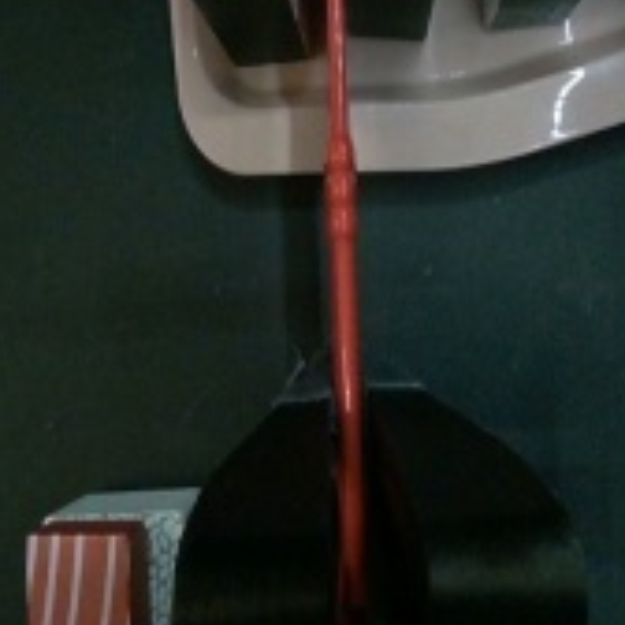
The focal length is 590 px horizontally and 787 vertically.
farther object (the spot at pixel x=236, y=143 | the spot at pixel x=191, y=571) ... the spot at pixel x=236, y=143
direct distance the spot at pixel x=243, y=176–the spot at pixel x=225, y=280 ... 0.9 inches
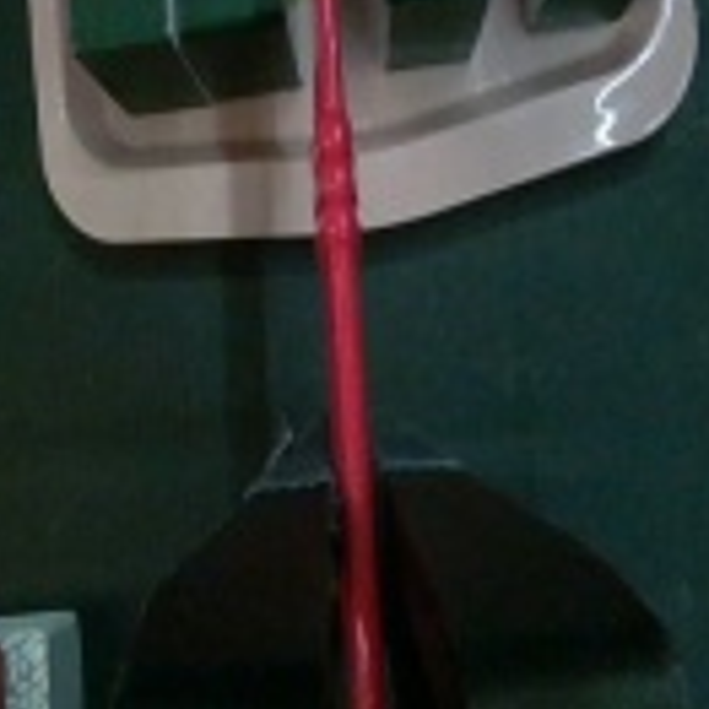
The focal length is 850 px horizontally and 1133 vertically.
direct distance the spot at pixel x=62, y=338–the spot at pixel x=278, y=294 ... 2.1 inches
